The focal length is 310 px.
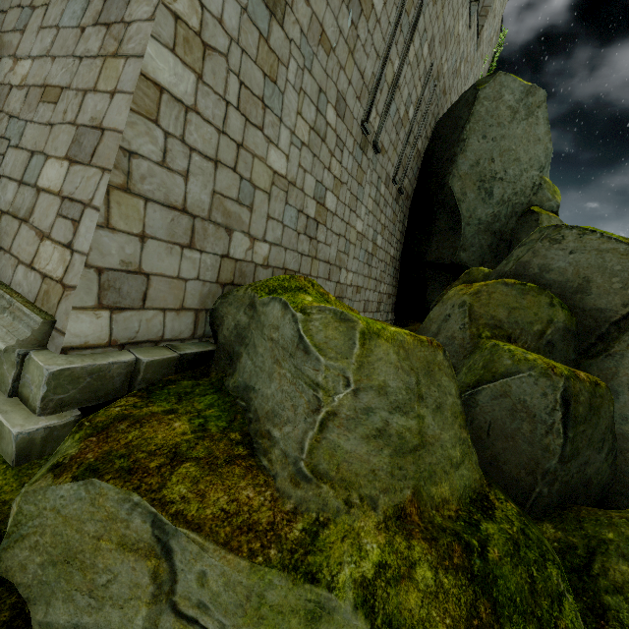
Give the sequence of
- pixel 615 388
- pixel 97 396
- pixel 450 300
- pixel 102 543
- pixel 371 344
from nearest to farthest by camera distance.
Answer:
pixel 102 543, pixel 371 344, pixel 97 396, pixel 615 388, pixel 450 300

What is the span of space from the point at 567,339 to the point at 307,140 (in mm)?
4848

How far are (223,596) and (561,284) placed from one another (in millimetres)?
5121

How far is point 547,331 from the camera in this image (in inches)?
152

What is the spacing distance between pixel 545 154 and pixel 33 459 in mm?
14007

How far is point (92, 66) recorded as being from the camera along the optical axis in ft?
10.3

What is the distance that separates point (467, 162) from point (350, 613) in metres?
11.7

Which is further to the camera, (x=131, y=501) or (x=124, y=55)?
(x=124, y=55)

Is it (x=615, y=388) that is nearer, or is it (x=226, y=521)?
(x=226, y=521)

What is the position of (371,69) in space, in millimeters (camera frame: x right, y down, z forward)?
(1242, -5296, 6793)

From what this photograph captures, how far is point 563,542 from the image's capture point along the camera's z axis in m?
2.52

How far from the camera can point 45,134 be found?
3.28 m

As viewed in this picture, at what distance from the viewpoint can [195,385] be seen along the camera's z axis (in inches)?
125

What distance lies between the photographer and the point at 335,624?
1423 millimetres

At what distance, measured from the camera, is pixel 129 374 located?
3.04m

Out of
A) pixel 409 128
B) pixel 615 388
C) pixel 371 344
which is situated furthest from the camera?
pixel 409 128

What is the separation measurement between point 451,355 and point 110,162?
432cm

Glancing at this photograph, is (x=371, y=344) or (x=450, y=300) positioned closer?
(x=371, y=344)

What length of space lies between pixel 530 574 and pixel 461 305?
10.8 feet

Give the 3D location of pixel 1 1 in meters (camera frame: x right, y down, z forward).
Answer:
(-4.32, -4.32, 4.34)

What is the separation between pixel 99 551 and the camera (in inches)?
63.2

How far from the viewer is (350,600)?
1.46m

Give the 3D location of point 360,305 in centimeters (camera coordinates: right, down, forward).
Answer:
(137, -28, 945)
